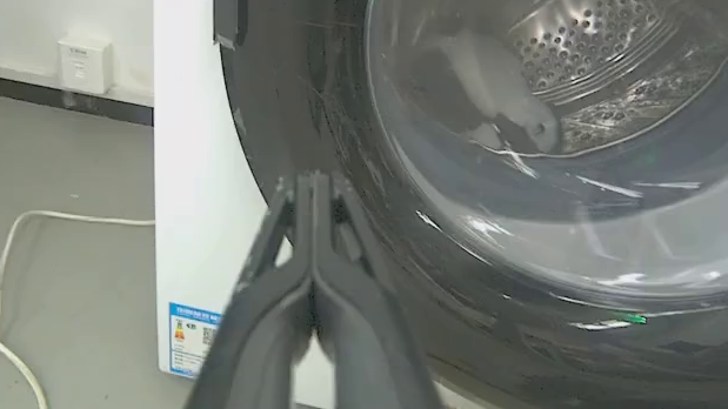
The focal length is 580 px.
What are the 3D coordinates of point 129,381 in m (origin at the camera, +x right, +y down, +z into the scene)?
(-0.272, 0.205, 0.665)

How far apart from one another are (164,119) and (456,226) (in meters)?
0.252

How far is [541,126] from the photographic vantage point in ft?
1.517

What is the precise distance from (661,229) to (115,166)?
86.1cm

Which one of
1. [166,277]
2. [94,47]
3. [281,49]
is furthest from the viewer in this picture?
[94,47]

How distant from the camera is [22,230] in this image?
2.743ft

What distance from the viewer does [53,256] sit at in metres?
0.802

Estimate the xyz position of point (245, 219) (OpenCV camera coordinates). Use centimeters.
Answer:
(-10.6, 1.3, 50.6)

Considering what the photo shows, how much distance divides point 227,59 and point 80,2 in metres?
0.797

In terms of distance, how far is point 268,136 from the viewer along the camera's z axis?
422 millimetres

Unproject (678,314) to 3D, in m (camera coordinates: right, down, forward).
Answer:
(0.235, 0.082, 0.455)

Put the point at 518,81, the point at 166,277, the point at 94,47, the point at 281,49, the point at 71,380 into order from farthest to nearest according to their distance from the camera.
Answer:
the point at 94,47, the point at 71,380, the point at 166,277, the point at 518,81, the point at 281,49

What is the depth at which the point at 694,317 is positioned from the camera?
452mm

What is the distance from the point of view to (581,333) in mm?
468

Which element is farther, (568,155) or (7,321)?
(7,321)

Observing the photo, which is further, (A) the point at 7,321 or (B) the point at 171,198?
(A) the point at 7,321

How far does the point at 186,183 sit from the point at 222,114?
0.270 ft

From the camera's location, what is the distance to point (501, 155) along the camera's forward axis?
0.477 metres

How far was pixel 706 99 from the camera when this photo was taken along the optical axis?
1.420 feet

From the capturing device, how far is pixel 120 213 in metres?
0.899

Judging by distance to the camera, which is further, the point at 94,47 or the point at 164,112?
the point at 94,47

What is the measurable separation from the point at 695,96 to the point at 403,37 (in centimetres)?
22.0

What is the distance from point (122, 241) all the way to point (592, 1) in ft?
2.352
